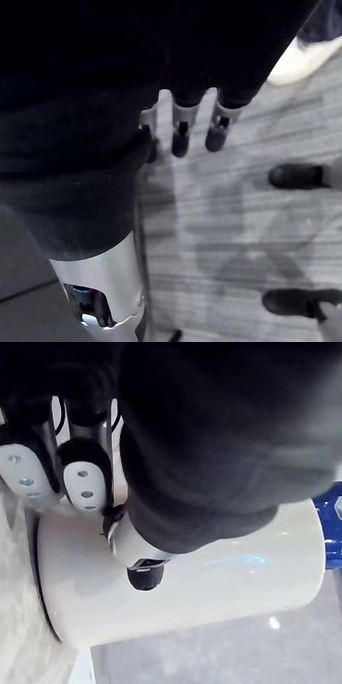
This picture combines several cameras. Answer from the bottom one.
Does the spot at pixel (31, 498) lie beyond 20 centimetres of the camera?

No

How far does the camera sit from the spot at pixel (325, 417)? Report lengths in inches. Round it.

~2 inches

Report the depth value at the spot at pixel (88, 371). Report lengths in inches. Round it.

~3 inches

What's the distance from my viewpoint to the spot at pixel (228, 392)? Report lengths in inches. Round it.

~2 inches

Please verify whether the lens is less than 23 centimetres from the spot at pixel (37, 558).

Yes

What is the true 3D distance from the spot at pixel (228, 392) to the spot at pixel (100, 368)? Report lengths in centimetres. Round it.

~4 centimetres

